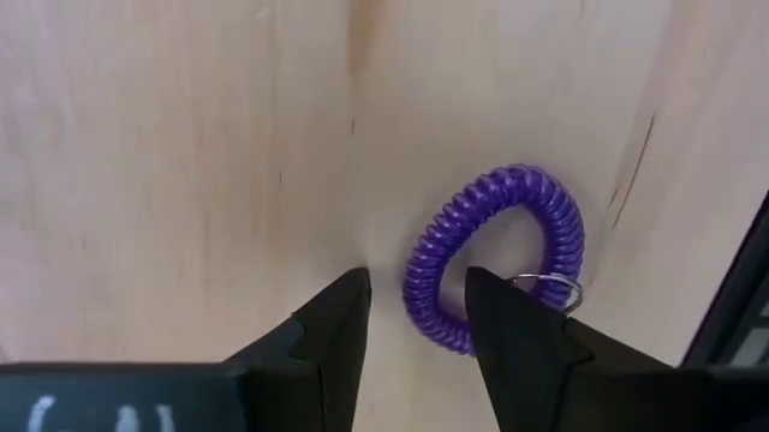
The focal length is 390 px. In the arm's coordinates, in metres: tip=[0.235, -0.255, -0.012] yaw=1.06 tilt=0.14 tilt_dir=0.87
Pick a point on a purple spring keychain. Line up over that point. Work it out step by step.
Purple spring keychain: at (495, 255)
Spot straight below the gripper: (423, 287)
Error right in the picture ~ 0.017 m
Error up in the picture ~ 0.013 m
Picture right, in the arm's axes = (cos(yaw), sin(yaw)) = (cos(1.06), sin(1.06)) = (0.489, 0.872)
Picture up, in the arm's axes = (-sin(yaw), cos(yaw)) = (-0.872, 0.489)
Move = error right * picture right + error up * picture up = 0.017 * (0.489, 0.872) + 0.013 * (-0.872, 0.489) = (-0.003, 0.021) m
Goal = tip + move = (0.235, -0.255) + (-0.003, 0.021) = (0.232, -0.234) m
Distance to move = sqrt((-0.003)**2 + 0.021**2) = 0.021 m
Lined up to begin with (within 0.02 m)? 0.021 >= 0.02, so no
